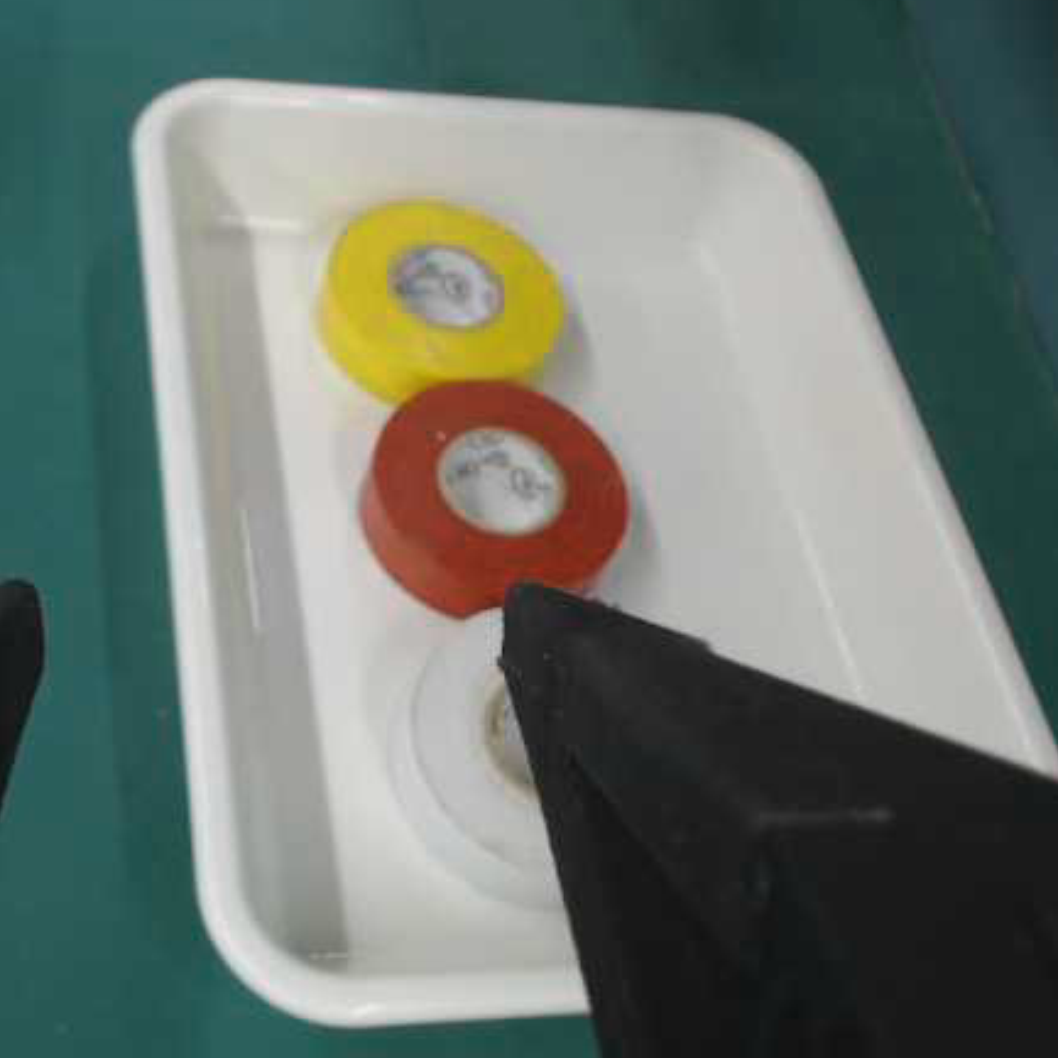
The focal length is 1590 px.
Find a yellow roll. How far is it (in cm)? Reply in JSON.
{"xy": [437, 297], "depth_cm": 47.8}
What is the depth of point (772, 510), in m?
0.477
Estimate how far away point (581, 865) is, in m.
0.129
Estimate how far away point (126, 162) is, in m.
0.509
